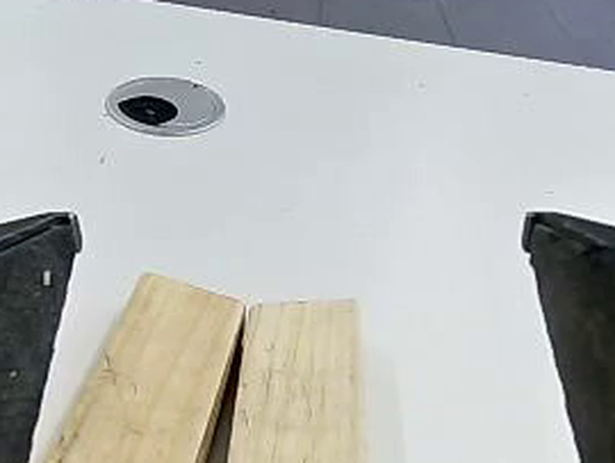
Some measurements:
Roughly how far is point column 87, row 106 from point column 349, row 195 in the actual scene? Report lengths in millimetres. The segment joining point column 87, row 106 and point column 349, row 195 has a length of 137 millimetres.
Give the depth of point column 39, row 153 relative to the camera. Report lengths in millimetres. From where the picture was taken, point column 39, row 153 is about 300 millimetres away.
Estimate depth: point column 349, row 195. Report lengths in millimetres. The distance between the camera and point column 349, row 195 comes out to 307 millimetres.
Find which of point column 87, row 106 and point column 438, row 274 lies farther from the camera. Given point column 87, row 106 and point column 438, row 274, the farther one from the lens is point column 87, row 106.
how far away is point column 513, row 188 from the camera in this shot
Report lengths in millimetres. Point column 513, row 188 lies at roughly 331 millimetres from the camera.
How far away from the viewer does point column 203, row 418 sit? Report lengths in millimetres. Relative to the camera, point column 203, row 418 sits at a depth of 183 millimetres.
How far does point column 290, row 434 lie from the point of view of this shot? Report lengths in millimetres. The image puts point column 290, row 434 at a depth of 182 millimetres.
